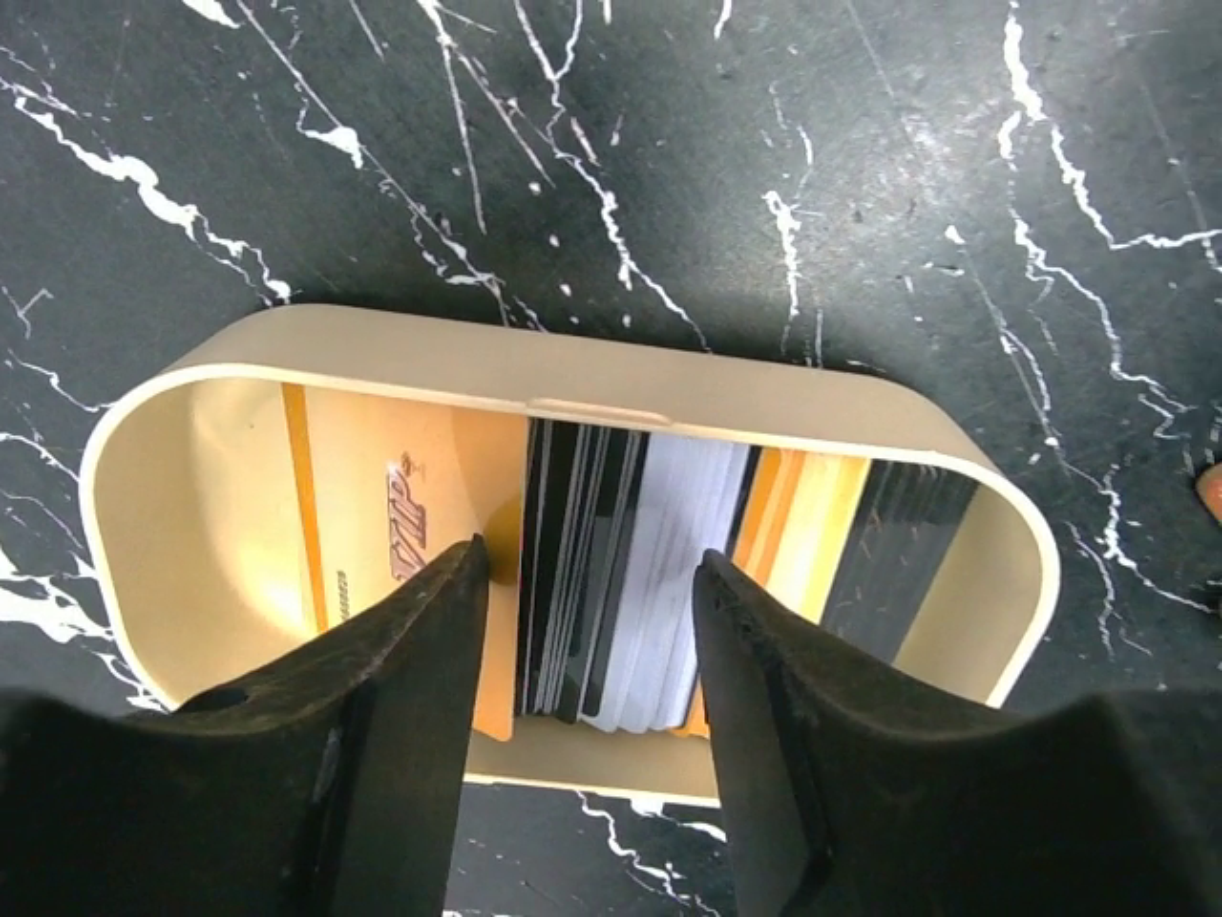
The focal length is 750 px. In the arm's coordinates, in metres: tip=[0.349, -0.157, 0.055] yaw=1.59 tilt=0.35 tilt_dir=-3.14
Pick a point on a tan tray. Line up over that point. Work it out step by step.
Tan tray: at (184, 469)
Spot straight below the gripper: (588, 540)
Gap right in the picture: about -0.091 m
Gap up in the picture: about 0.006 m
Picture right, in the arm's axes = (cos(yaw), sin(yaw)) = (cos(1.59), sin(1.59)) = (-0.019, 1.000)
Picture up, in the arm's axes = (-sin(yaw), cos(yaw)) = (-1.000, -0.019)
Move = gap right * picture right + gap up * picture up = -0.091 * (-0.019, 1.000) + 0.006 * (-1.000, -0.019) = (-0.004, -0.091) m
Target = tip + move = (0.349, -0.157) + (-0.004, -0.091) = (0.345, -0.248) m
Distance to move = sqrt((-0.004)^2 + (-0.091)^2) = 0.091 m
Lined up to begin with (within 0.02 m)? 0.091 >= 0.02, so no
